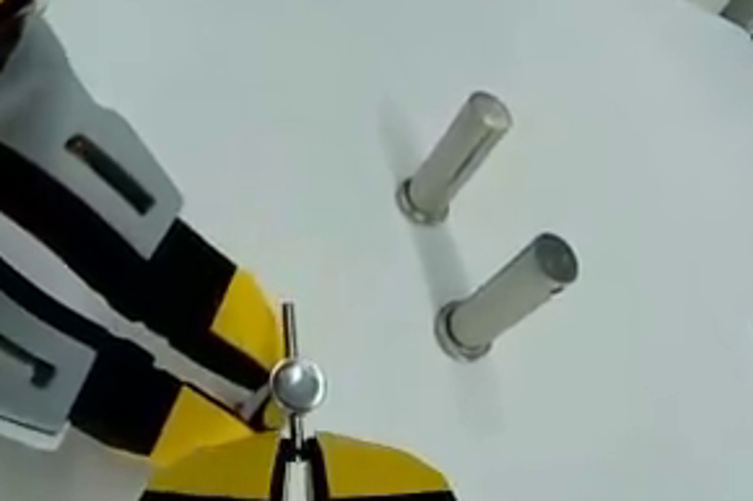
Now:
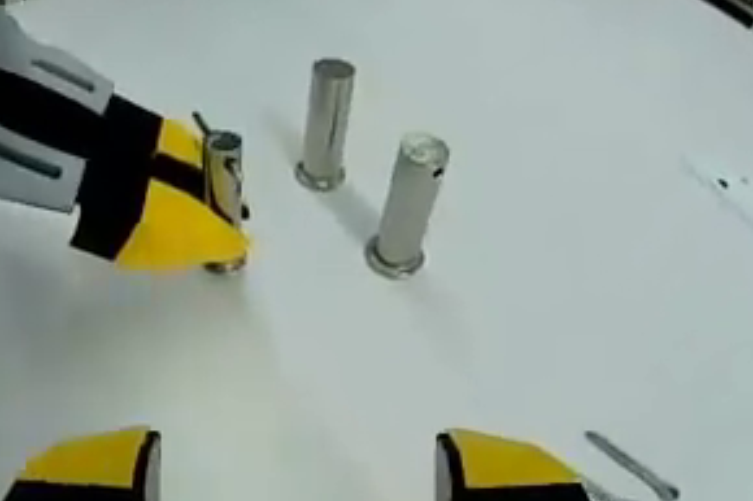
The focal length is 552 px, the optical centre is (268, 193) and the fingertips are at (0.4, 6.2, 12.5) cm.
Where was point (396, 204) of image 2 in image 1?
[494, 289]
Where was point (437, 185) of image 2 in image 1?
[549, 298]
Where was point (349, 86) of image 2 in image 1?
[497, 137]
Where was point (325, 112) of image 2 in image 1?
[461, 150]
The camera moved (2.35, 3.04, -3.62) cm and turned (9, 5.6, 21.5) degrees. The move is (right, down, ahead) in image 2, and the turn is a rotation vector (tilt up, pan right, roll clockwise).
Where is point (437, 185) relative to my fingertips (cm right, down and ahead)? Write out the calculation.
Same point in image 1: (549, 298)
Lens distortion: large, but it mostly cancels out here
With the camera's turn undone = (549, 298) rotated by (-9, -5.6, -21.5) degrees = (526, 282)
Shift in y = 282 - 185 = 97 px
Pixels from centre = 282 - 193 = 89 px
Depth = (focal length * move down - pixels from centre * move ahead) / shift = (552 * 3.04 - 89 * (-3.62)) / 97 = (1678.08 - (-322.18)) / 97 = 2000.26 / 97 = 20.6 cm
Right of the camera: about 6.5 cm
Down from the camera: about -0.3 cm
Offset = (right, down, depth) - fingertips = (6.5, -0.3, 20.6) - (0.4, 6.2, 12.5) = (6.1, -6.5, 8.1) cm
Would closing now pinch that exact spot? no
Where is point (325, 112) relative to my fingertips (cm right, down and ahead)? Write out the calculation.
Same point in image 1: (461, 150)
Lens distortion: small
With the camera's turn undone = (461, 150) rotated by (-9, -5.6, -21.5) degrees = (390, 179)
Shift in y = 179 - 112 = 67 px
Pixels from centre = 179 - 193 = -14 px
Depth = (focal length * move down - pixels from centre * move ahead) / shift = (552 * 3.04 - (-14) * (-3.62)) / 67 = (1678.08 - 50.68) / 67 = 1627.4 / 67 = 24.3 cm
Right of the camera = (x - centre x) * depth / focal length = (325 - 268) * 24.3 / 552 = 2.5 cm
Down from the camera = (y - centre y) * depth / focal length = (112 - 193) * 24.3 / 552 = -3.6 cm
Offset = (right, down, depth) - fingertips = (2.5, -3.6, 24.3) - (0.4, 6.2, 12.5) = (2.1, -9.8, 11.8) cm
Would closing now pinch that exact spot? no
